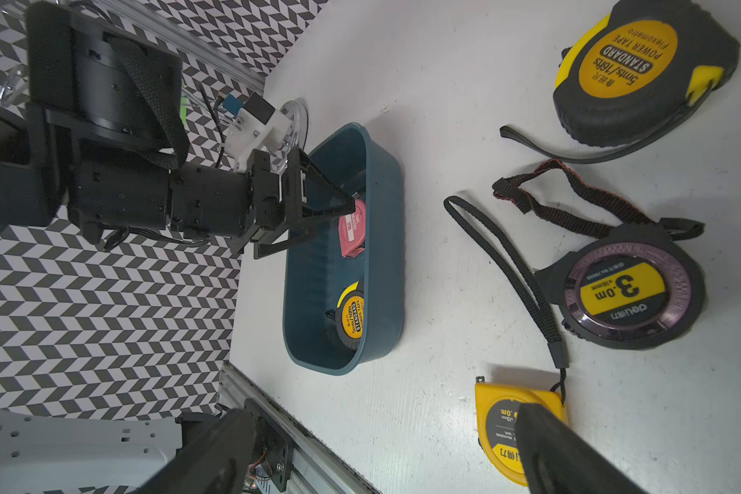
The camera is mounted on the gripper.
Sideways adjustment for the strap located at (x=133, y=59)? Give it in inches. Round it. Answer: left by 5 inches
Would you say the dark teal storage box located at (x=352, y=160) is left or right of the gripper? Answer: left
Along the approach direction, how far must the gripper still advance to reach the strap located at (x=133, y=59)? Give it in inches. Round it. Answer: about 5 inches
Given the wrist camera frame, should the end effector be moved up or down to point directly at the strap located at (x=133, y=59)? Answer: up
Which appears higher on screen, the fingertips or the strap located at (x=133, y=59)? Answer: the strap located at (x=133, y=59)
